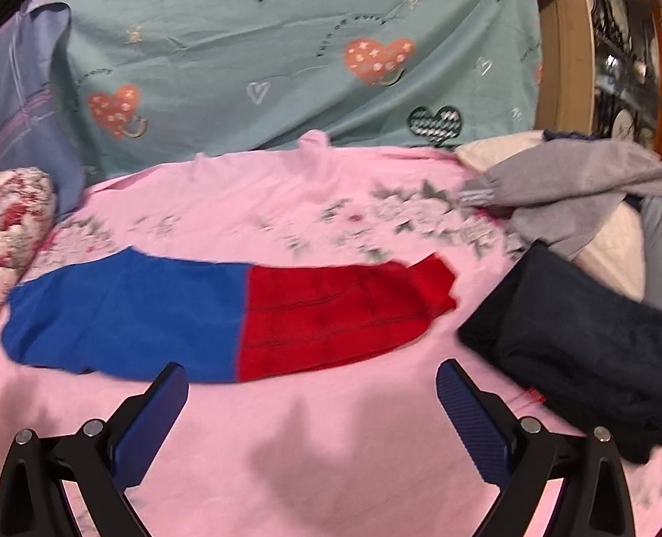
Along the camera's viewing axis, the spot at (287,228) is 436 mm out.
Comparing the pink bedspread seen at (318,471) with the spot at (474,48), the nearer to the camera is the pink bedspread seen at (318,471).
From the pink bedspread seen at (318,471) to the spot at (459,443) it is 113 mm.
